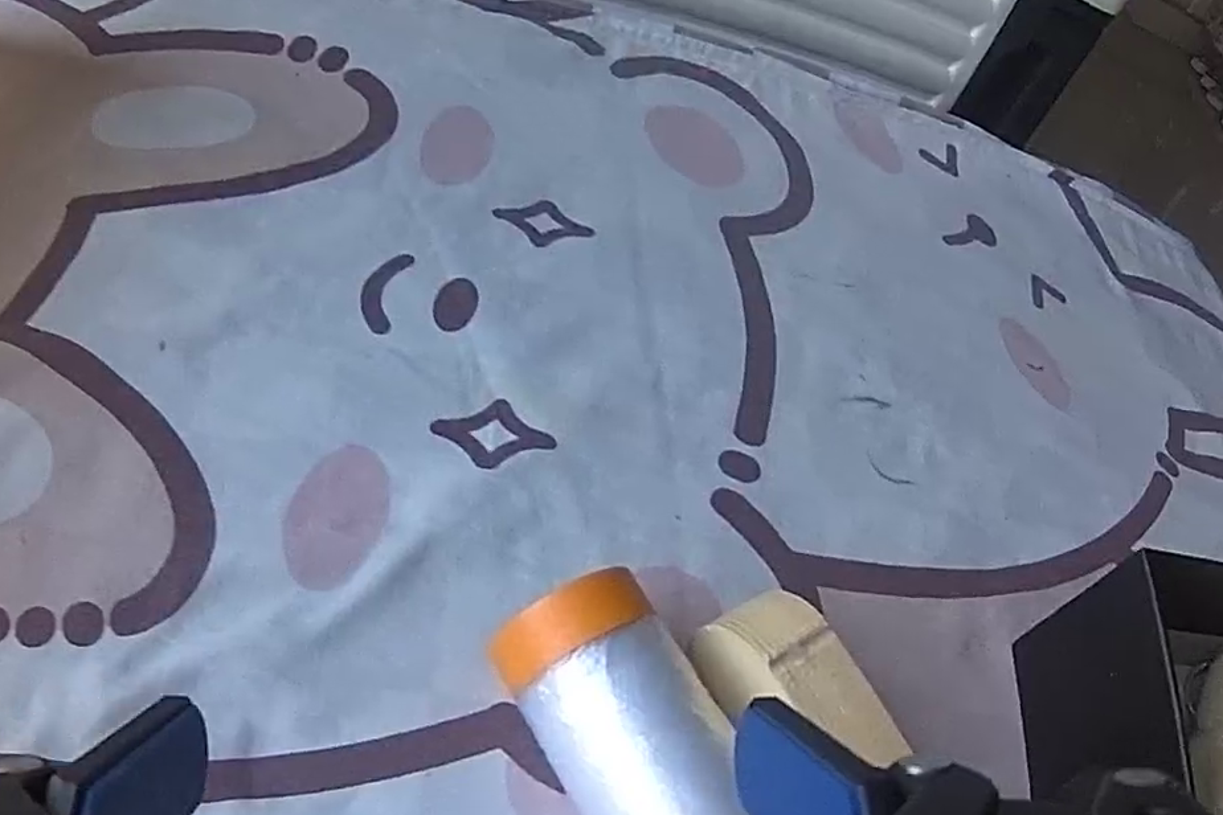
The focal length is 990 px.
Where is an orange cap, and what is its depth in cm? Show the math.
Location: (589, 607)
Endpoints: (494, 666), (635, 581)
Size in the image = √((635 − 494)² + (666 − 581)²) = 165 px
Physical size ≈ 4.2 cm
Depth = focal length × physical size / size in the image = 990 × 4.2 / 165 = 25.2 cm
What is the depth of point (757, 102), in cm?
43.1
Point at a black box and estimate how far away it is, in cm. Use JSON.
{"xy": [1111, 667], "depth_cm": 25.1}
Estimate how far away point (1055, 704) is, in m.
0.28
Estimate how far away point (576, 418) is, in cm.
32.0
